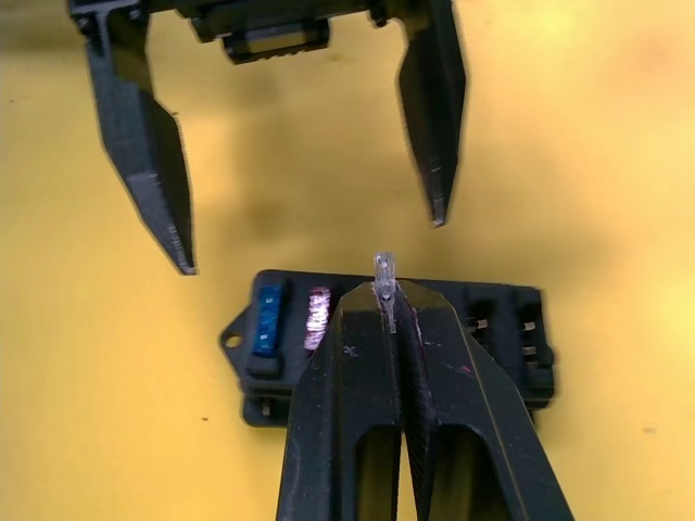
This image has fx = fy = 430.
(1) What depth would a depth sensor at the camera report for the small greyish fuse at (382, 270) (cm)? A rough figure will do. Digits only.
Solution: 10
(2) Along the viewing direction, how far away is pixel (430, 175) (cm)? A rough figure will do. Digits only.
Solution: 13
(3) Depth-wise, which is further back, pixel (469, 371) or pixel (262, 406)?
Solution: pixel (262, 406)
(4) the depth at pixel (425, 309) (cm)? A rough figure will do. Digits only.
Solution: 8
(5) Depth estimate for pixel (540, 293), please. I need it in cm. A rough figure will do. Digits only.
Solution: 14
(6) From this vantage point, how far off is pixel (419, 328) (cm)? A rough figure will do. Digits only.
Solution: 7
